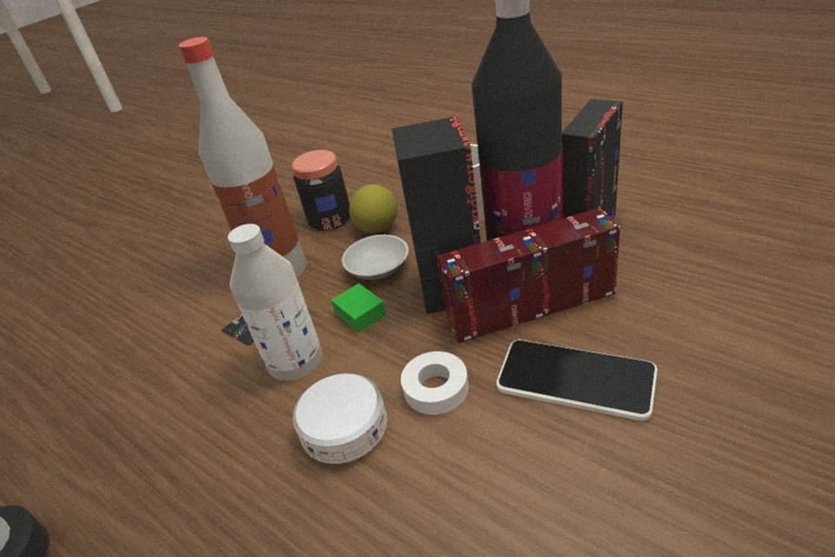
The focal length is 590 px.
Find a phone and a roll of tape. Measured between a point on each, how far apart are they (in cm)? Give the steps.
Phone: at (579, 379), depth ~ 56.9 cm
Roll of tape: at (437, 395), depth ~ 56.5 cm
Difference in the image plane ~ 13.7 cm
Depth difference = 56.9 - 56.5 = 0.4 cm
Straight-line distance = sqrt(difference in the image plane**2 + depth difference**2) = sqrt(13.7**2 + 0.4**2) = 13.7 cm
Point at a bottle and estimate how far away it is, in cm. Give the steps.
Position in the image: (272, 306)
Opposite edges: (241, 314), (300, 288)
Apparent size = sqrt((300 - 241)**2 + (314 - 288)**2) = 64 px
Actual size ~ 6.1 cm
Distance = focal length * actual size / apparent size = 590 * 6.1 / 64 = 56.2 cm
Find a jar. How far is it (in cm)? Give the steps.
Position in the image: (321, 190)
Opposite edges: (311, 152), (332, 229)
Apparent size = sqrt((332 - 311)**2 + (229 - 152)**2) = 80 px
Actual size ~ 11.1 cm
Distance = focal length * actual size / apparent size = 590 * 11.1 / 80 = 81.9 cm
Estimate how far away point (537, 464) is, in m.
0.514
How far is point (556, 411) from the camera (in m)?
0.554
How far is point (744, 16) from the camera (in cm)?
127.1
